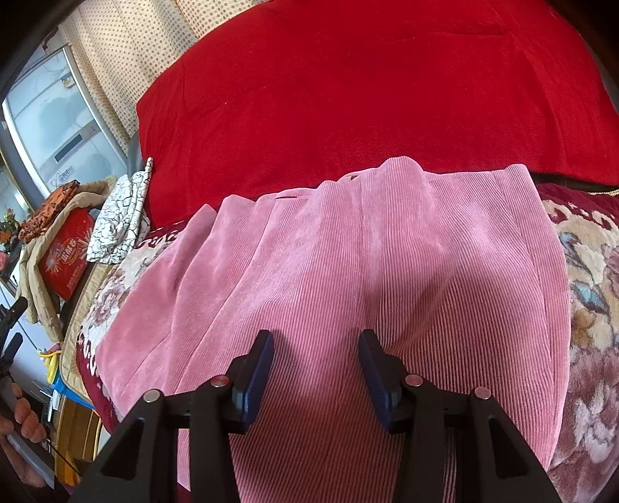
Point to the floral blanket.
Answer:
(588, 271)

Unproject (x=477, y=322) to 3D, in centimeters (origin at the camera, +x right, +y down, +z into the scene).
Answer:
(7.9, 2.4, 9.3)

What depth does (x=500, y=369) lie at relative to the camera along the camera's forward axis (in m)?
0.074

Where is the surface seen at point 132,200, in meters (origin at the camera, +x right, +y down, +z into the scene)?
(-0.571, -0.228, 0.565)

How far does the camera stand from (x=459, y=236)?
127 millimetres

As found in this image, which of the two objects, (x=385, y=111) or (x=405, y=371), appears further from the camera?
(x=385, y=111)

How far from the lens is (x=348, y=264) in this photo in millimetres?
140

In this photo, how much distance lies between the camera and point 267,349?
4.02 inches

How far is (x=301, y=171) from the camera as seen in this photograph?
0.374m

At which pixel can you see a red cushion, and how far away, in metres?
(348, 96), 0.304 metres

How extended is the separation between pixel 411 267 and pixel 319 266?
0.054m

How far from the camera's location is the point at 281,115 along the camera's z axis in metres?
0.359

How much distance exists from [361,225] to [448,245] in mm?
60

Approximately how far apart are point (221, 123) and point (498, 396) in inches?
22.98

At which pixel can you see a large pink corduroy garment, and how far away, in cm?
(348,271), 13.8 cm

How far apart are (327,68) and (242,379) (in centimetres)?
45.2

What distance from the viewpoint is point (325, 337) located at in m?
0.116

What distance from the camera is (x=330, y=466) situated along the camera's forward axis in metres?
0.075

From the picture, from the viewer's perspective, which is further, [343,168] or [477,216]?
[343,168]

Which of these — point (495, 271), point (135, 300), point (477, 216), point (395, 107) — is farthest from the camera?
point (395, 107)
